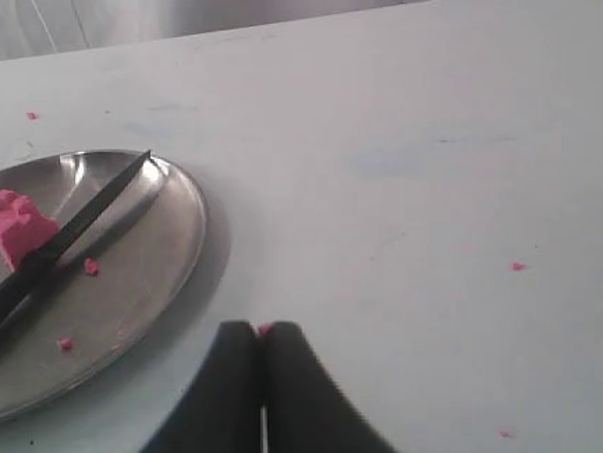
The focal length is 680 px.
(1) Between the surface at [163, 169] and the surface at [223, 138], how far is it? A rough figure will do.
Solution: 0.07 m
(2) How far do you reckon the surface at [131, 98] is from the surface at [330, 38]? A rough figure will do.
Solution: 0.21 m
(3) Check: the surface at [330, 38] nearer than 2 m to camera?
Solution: yes
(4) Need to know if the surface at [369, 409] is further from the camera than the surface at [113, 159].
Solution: no
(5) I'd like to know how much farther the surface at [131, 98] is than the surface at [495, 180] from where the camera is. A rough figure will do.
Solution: 0.20 m
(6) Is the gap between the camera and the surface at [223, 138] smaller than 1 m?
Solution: yes
